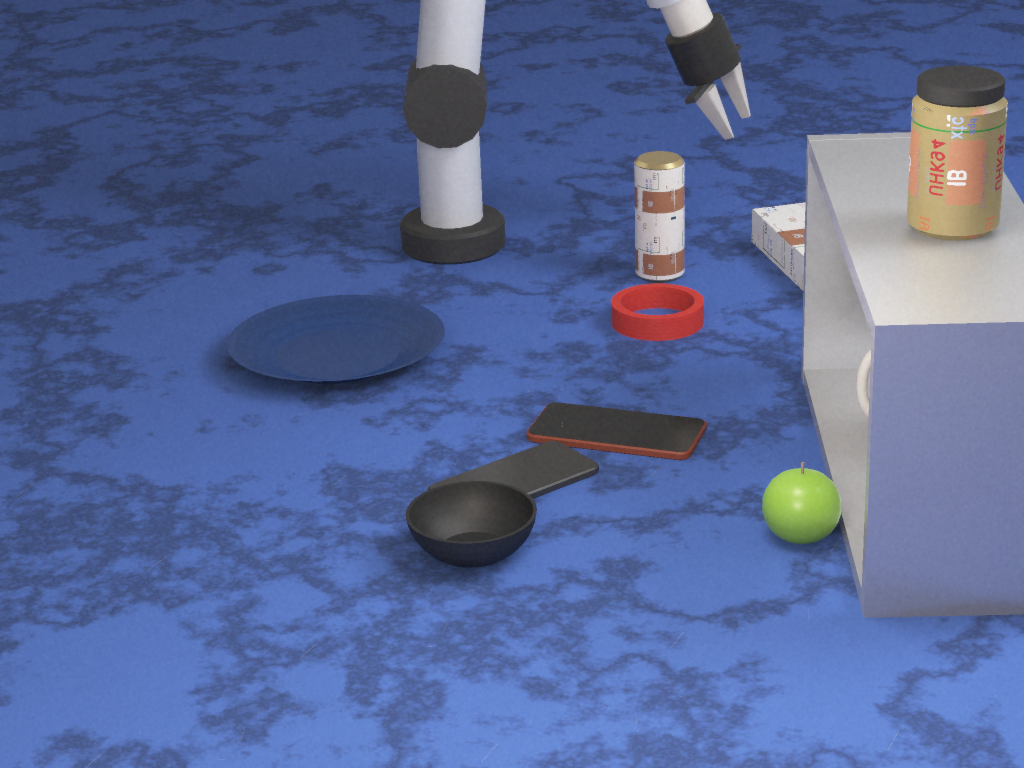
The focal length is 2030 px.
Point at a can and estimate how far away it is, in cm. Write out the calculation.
Pixel: (659, 216)
Edge pixels: (658, 151), (659, 282)
Apparent size = √((659 - 658)² + (282 - 151)²) = 131 px
Actual size ≈ 14.1 cm
Depth = focal length · actual size / apparent size = 2030 · 14.1 / 131 = 218.5 cm
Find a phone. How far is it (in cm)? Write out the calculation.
Pixel: (618, 430)
Edge pixels: (534, 421), (699, 440)
Apparent size = √((699 - 534)² + (440 - 421)²) = 166 px
Actual size ≈ 15.5 cm
Depth = focal length · actual size / apparent size = 2030 · 15.5 / 166 = 189.5 cm
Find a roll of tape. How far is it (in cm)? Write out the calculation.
Pixel: (657, 323)
Edge pixels: (611, 312), (703, 312)
Apparent size = 703 - 611 = 92 px
Actual size ≈ 9.3 cm
Depth = focal length · actual size / apparent size = 2030 · 9.3 / 92 = 205.2 cm
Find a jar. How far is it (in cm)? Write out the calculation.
Pixel: (957, 152)
Edge pixels: (951, 239), (962, 66)
Apparent size = √((962 - 951)² + (239 - 66)²) = 173 px
Actual size ≈ 13.5 cm
Depth = focal length · actual size / apparent size = 2030 · 13.5 / 173 = 158.4 cm
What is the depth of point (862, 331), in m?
1.925
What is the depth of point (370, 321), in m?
2.106
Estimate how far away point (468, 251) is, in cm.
226.1
